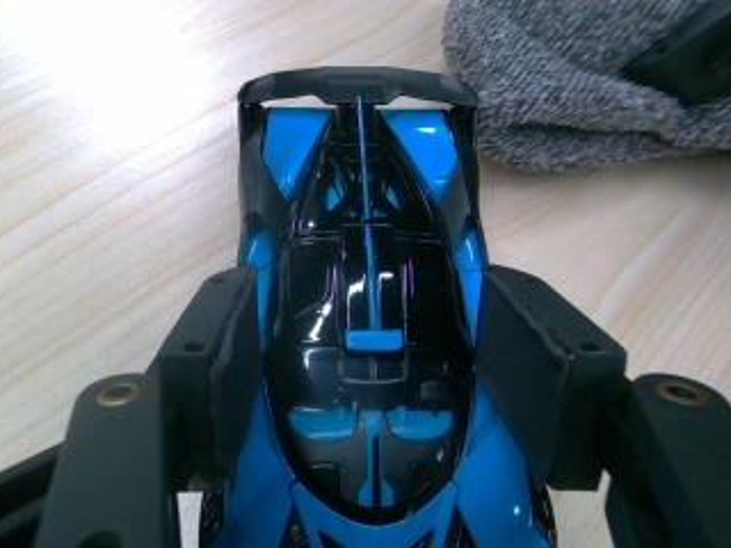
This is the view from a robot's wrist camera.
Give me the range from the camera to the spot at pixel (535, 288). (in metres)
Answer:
Roughly 0.088 metres
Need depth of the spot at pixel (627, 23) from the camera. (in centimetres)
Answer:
Roughly 15.2 centimetres
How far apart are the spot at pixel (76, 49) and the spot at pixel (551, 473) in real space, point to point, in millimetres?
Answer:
Roughly 222 millimetres
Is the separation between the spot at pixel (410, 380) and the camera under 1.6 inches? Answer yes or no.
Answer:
No
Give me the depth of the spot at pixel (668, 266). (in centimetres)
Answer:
Roughly 16.3 centimetres
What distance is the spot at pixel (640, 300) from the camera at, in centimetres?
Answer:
Roughly 15.5 centimetres
